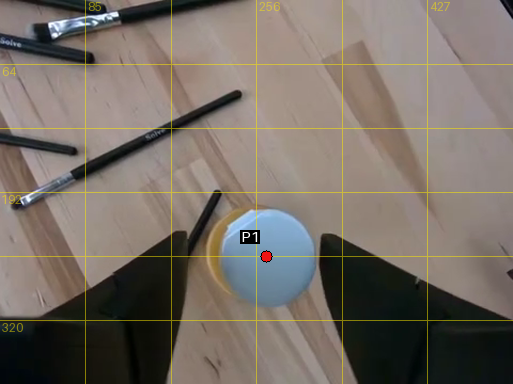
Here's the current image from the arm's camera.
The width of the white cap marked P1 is 26 millimetres.
